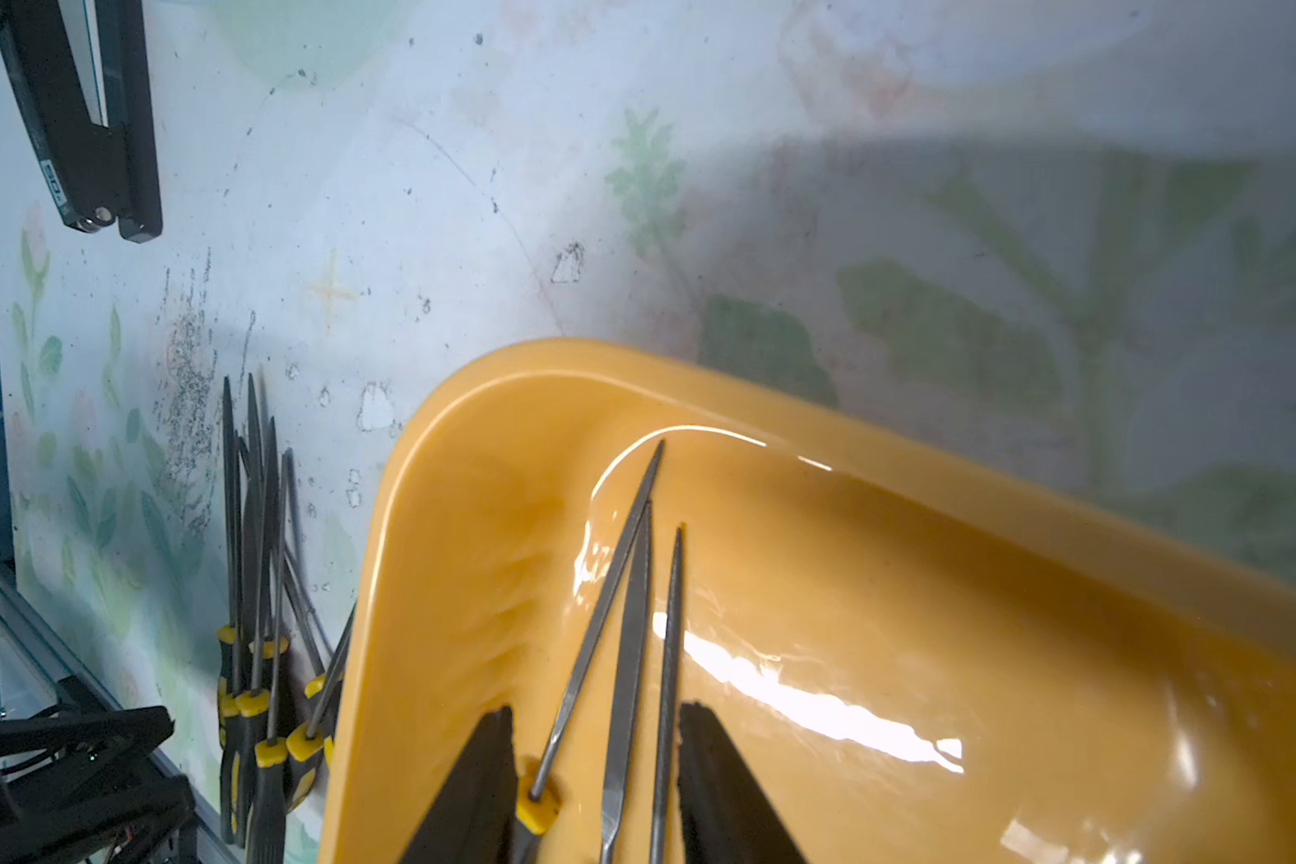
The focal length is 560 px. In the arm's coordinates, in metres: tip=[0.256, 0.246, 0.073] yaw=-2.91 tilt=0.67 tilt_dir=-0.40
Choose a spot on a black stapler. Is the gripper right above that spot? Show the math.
Black stapler: pixel (99, 159)
Going straight down, the gripper lands at: (705, 605)
Offset right in the image ≈ -0.302 m
Offset up in the image ≈ 0.150 m
Image right, in the arm's axes = (cos(yaw), sin(yaw)) = (cos(-2.91), sin(-2.91)) = (-0.973, -0.230)
Image up, in the arm's axes = (-sin(yaw), cos(yaw)) = (0.230, -0.973)
Move = offset right · image right + offset up · image up = -0.302 · (-0.973, -0.230) + 0.150 · (0.230, -0.973) = (0.328, -0.076) m
New position = tip + move = (0.256, 0.246) + (0.328, -0.076) = (0.584, 0.170) m
Distance to move = √(0.328² + (-0.076)²) = 0.337 m
Lined up (within 0.02 m)? 0.337 ≥ 0.02, so no
